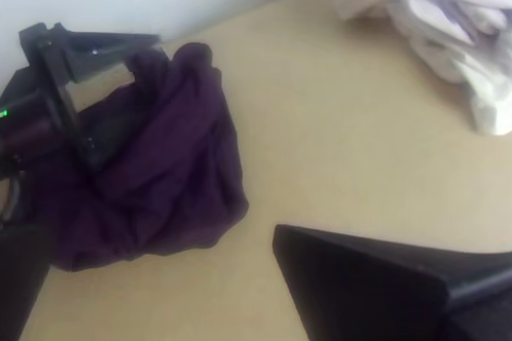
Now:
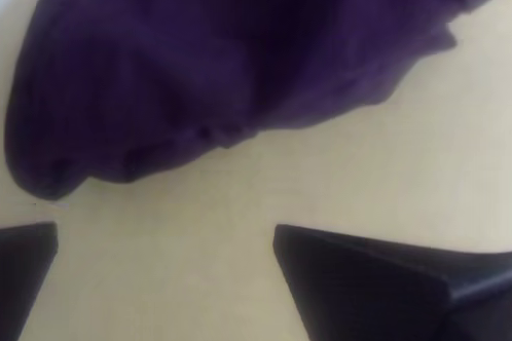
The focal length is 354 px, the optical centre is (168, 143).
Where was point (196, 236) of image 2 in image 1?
[106, 305]
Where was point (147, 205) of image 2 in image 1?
[82, 285]
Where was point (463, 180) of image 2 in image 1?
[248, 289]
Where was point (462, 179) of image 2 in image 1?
[248, 288]
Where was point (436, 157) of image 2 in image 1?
[235, 276]
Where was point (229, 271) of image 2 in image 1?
[120, 325]
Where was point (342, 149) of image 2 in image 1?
[188, 267]
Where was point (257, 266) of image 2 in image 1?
[135, 323]
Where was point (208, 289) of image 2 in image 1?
[107, 334]
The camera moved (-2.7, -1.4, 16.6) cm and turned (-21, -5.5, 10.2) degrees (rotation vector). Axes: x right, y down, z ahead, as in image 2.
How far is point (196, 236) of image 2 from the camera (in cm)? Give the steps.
Match in image 1: (106, 305)
Lens distortion: too large to triangulate
Depth by eye ≈ 20.1 cm
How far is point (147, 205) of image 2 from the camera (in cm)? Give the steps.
Match in image 1: (82, 285)
Lens distortion: too large to triangulate
Depth by eye ≈ 23.0 cm
